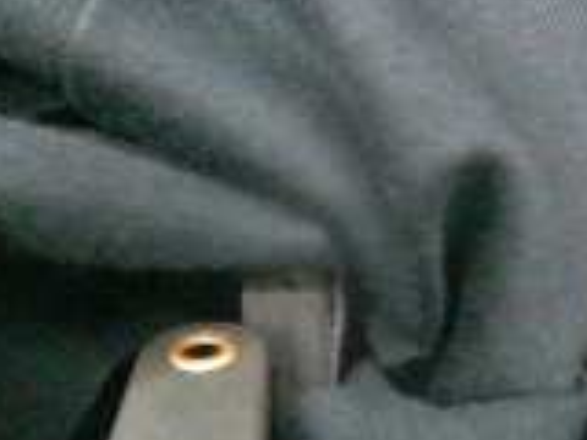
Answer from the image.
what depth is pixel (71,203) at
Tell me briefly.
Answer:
The depth is 8.2 cm.
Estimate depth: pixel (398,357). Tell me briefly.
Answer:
I'd estimate 8.0 cm.
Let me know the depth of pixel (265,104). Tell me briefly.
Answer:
Roughly 7.7 cm from the viewpoint.
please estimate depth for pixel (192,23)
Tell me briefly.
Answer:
Looks like 7.8 cm.
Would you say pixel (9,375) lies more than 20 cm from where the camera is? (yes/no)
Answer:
no
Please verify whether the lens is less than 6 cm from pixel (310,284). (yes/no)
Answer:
no
